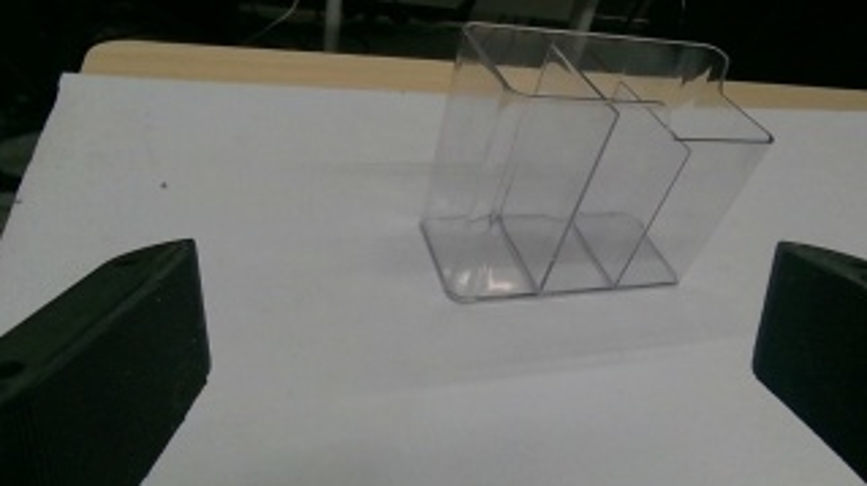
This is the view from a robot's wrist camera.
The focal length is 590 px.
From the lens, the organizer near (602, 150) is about 224 mm away.
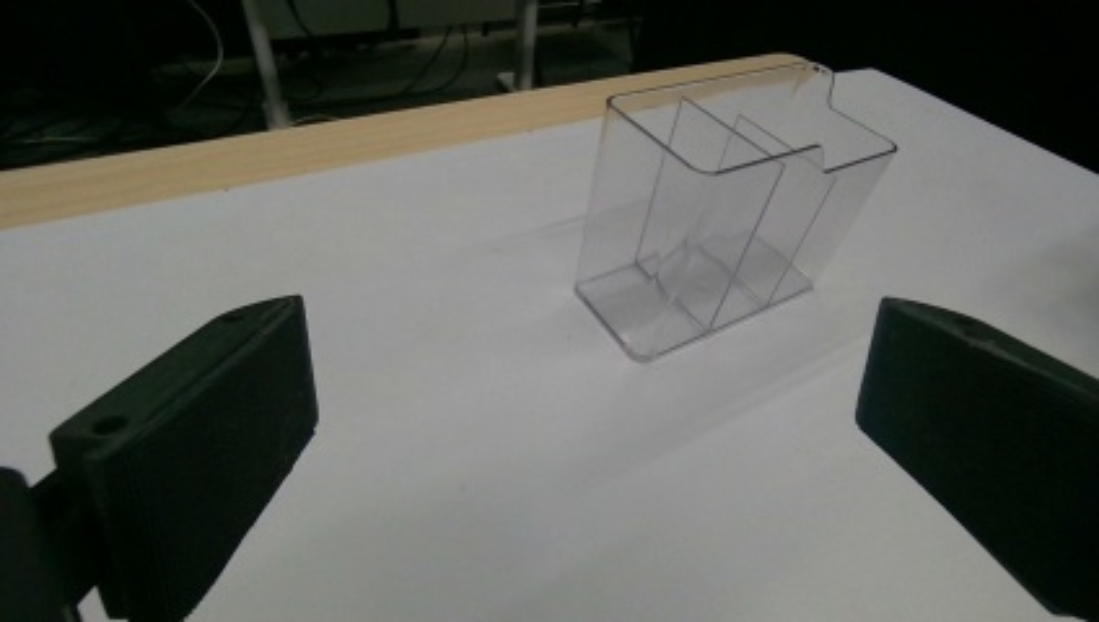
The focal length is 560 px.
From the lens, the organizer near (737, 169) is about 194 mm away.
